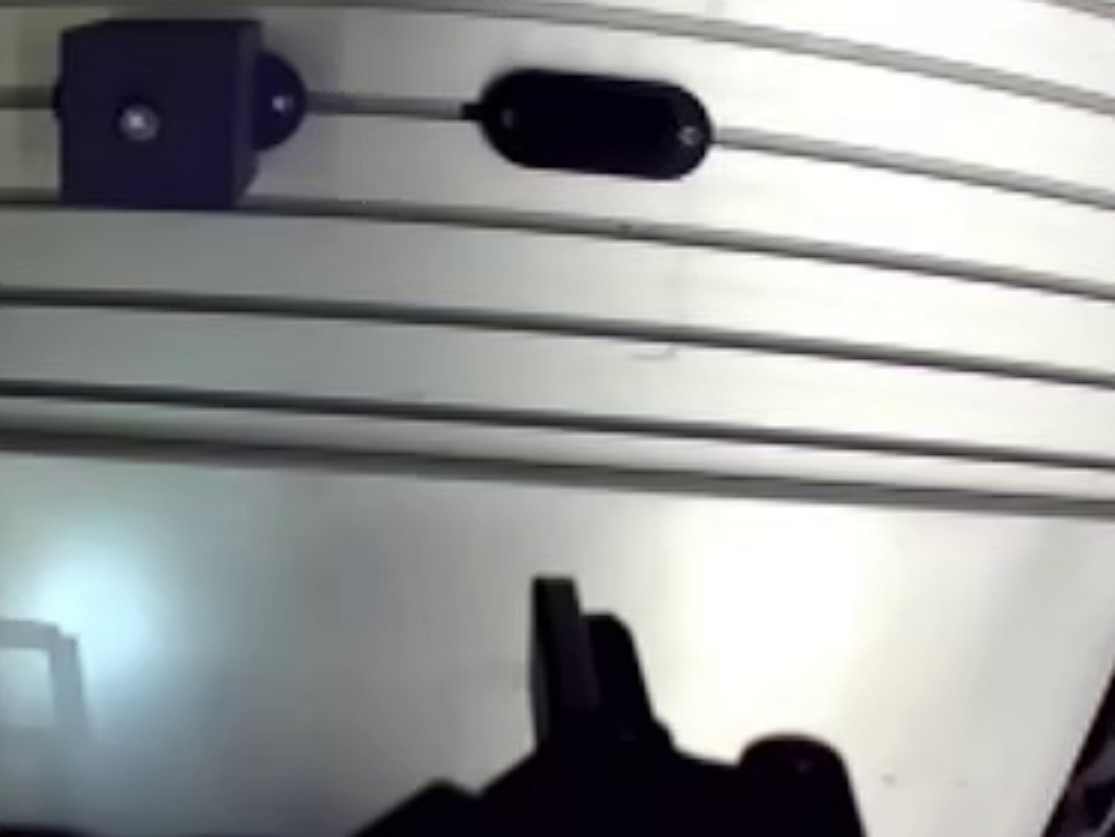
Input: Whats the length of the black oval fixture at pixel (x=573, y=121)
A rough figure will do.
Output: 11 cm.
